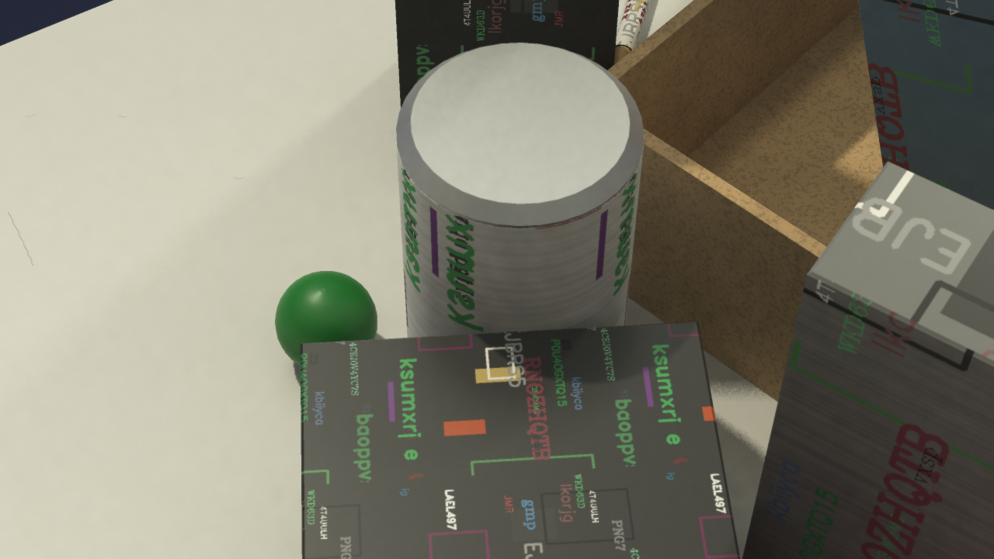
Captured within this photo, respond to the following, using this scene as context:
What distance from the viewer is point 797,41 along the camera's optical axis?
2.130 ft

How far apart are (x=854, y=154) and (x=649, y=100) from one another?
9.3 centimetres

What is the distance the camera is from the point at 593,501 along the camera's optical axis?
46.2 cm

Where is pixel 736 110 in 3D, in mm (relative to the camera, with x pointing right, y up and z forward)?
(85, 60, 641)

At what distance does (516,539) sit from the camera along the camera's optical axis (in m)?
0.455

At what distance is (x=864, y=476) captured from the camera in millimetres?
432

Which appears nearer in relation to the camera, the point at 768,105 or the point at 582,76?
the point at 582,76

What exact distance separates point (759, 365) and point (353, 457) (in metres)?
0.154

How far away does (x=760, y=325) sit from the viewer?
0.551 m

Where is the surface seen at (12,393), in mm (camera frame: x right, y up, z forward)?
(-153, -36, 571)

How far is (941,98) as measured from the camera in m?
0.512

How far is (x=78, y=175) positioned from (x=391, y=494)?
0.222 meters

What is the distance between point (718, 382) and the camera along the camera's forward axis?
575 millimetres

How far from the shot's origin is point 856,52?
66.2 centimetres

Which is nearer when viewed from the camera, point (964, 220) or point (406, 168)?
point (964, 220)

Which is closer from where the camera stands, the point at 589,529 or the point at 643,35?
the point at 589,529
